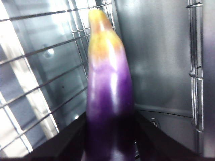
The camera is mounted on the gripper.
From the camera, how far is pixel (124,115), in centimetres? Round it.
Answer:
9 centimetres
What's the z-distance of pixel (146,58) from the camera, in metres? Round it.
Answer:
0.25 metres
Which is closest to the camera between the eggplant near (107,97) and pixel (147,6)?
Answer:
the eggplant near (107,97)
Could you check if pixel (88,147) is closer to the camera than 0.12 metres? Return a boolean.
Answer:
true
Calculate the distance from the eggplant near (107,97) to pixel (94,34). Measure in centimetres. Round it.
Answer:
4 centimetres
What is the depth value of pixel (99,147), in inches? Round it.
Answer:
4 inches
